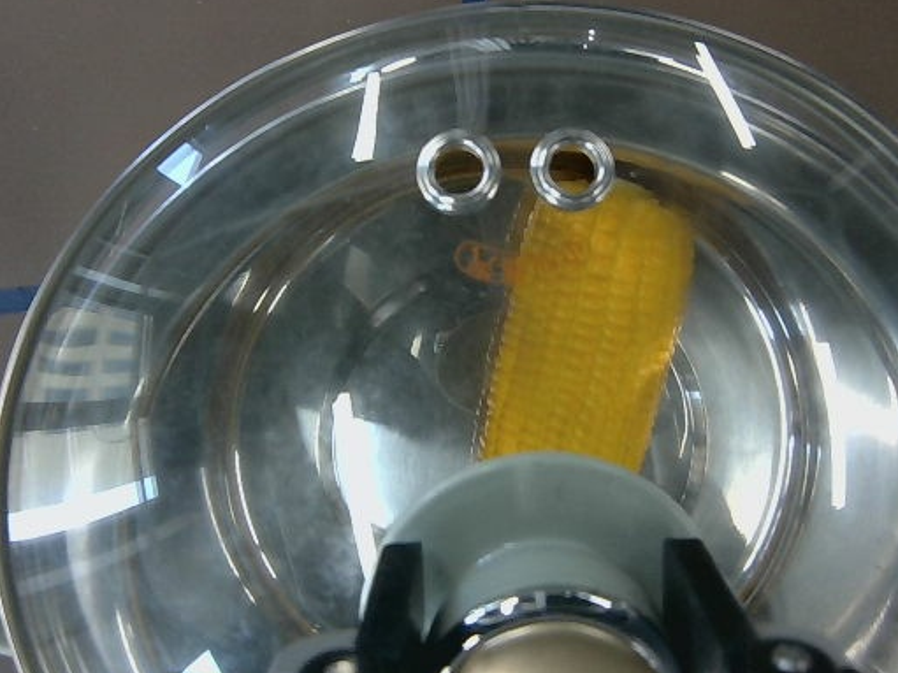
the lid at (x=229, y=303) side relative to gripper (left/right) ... Left.
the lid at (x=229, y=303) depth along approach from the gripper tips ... 57mm.
